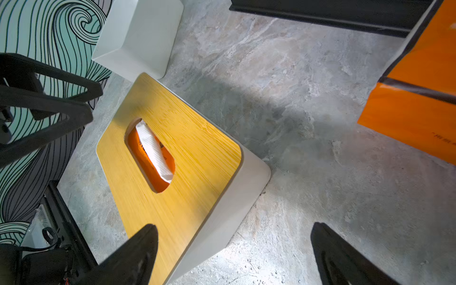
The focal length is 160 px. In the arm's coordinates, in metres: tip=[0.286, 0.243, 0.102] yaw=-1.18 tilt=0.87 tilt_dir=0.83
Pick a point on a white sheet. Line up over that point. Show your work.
White sheet: pixel (154, 149)
Where the gripper would land: (273, 213)
Offset right in the picture ~ -0.100 m
Offset up in the picture ~ 0.062 m
Picture right, in the arm's axes = (cos(yaw), sin(yaw)) = (cos(-1.18), sin(-1.18)) = (0.381, -0.925)
Picture up, in the arm's axes = (-sin(yaw), cos(yaw)) = (0.925, 0.381)
Move = offset right * picture right + offset up * picture up = -0.100 * (0.381, -0.925) + 0.062 * (0.925, 0.381) = (0.019, 0.116) m
New position = tip + move = (0.286, 0.243) + (0.019, 0.116) = (0.305, 0.359) m
Distance to move = sqrt(0.019**2 + 0.116**2) = 0.118 m
Lined up to begin with (within 0.02 m)? 0.118 >= 0.02, so no
